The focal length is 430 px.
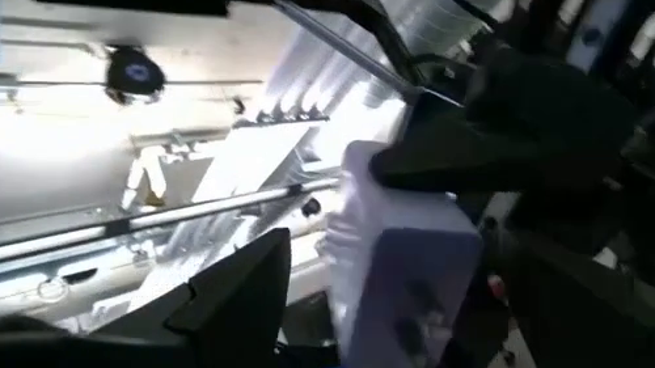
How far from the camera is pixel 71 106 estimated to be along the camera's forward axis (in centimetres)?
255.4

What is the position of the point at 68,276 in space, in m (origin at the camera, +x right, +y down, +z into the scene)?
(-2.114, 0.761, 3.666)

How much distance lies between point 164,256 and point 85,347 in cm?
438.7

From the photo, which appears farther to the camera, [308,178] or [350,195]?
[308,178]

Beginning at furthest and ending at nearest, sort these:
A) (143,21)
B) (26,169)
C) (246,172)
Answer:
(246,172), (26,169), (143,21)

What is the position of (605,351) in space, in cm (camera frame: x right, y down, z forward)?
(4.5, 2.7, 6.5)

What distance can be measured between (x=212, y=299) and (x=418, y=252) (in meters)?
0.044

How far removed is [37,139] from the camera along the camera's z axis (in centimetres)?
261.9

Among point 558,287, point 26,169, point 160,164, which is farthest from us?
point 160,164

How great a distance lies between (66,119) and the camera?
2610mm

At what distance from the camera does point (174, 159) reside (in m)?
3.154

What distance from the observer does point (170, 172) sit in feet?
10.503

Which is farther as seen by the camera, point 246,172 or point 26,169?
point 246,172

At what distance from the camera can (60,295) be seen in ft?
11.841

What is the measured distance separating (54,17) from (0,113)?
629mm

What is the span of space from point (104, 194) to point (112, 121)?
731 mm

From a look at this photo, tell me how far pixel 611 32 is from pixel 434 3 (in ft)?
6.731

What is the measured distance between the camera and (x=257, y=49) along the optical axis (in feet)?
9.615

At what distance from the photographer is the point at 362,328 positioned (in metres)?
0.097

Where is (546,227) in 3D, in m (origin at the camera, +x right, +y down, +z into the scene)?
(0.087, 0.017, 0.163)

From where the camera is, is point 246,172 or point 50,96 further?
point 246,172

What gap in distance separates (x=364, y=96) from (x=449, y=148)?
9.354 feet

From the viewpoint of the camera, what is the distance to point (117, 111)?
9.019ft
